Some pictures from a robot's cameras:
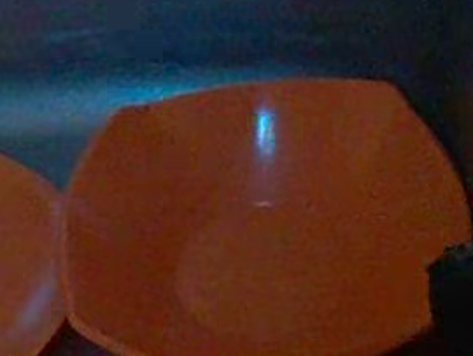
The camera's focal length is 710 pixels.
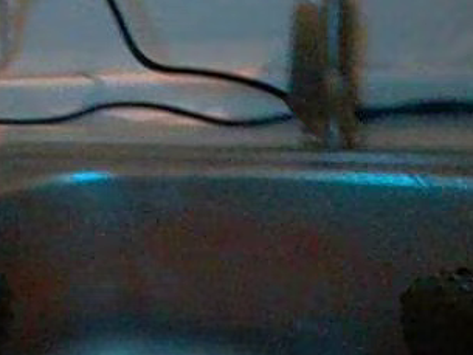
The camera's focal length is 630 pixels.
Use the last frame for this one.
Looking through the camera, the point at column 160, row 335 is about 17.8 in away.
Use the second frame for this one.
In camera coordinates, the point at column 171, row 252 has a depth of 17.0 in.
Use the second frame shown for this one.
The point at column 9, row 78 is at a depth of 21.2 in.
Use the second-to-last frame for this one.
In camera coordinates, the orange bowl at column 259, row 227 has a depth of 14.2 in.
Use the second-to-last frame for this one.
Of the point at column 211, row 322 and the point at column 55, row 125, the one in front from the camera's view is the point at column 211, row 322.
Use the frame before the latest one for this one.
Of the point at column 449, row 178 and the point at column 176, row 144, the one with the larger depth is the point at column 176, row 144.
